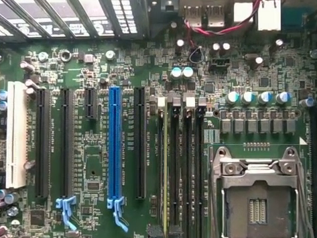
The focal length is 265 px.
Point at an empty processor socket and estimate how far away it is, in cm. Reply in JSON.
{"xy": [259, 210], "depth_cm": 21.4}
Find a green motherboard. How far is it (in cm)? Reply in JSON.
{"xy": [92, 169], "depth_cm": 22.2}
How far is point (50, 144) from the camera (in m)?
0.224
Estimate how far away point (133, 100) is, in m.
0.223
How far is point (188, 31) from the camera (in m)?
0.216
